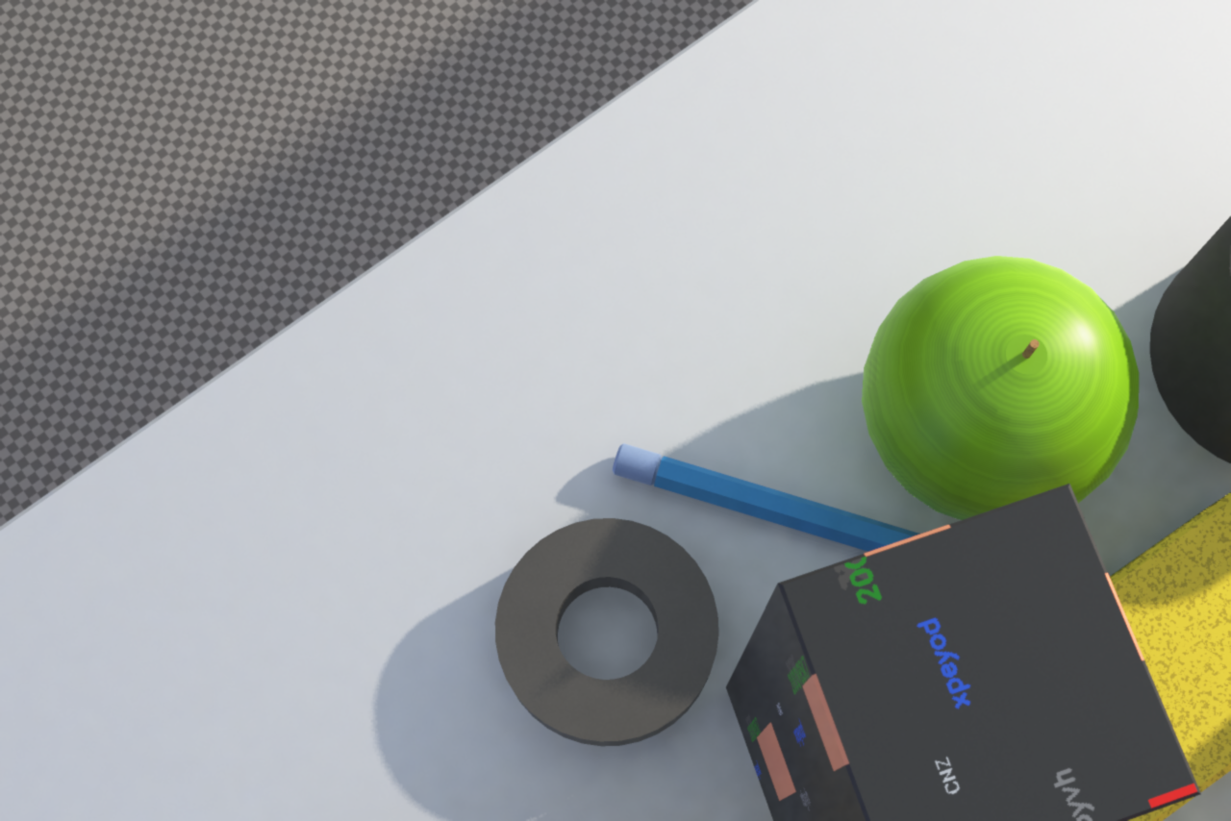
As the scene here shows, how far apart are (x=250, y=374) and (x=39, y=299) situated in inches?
39.09

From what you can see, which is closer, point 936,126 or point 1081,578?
point 1081,578

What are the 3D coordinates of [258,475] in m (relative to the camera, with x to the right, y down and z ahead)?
(-0.118, 0.021, 0.562)

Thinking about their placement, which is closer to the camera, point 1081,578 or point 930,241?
point 1081,578

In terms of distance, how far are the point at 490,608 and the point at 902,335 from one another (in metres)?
0.158

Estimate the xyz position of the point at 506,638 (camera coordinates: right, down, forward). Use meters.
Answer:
(-0.034, 0.071, 0.528)

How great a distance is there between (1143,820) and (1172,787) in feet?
0.528

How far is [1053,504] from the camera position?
0.356 meters

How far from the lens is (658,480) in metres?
0.552

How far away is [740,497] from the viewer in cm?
54.8

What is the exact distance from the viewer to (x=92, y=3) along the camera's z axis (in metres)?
1.561

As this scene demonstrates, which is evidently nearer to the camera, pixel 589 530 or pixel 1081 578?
pixel 1081 578

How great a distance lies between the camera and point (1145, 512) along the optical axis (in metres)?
0.556

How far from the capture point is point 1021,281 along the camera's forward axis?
50.3cm

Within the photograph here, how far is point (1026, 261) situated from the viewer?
0.514 metres

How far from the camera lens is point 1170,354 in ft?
1.803

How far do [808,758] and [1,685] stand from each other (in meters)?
0.282
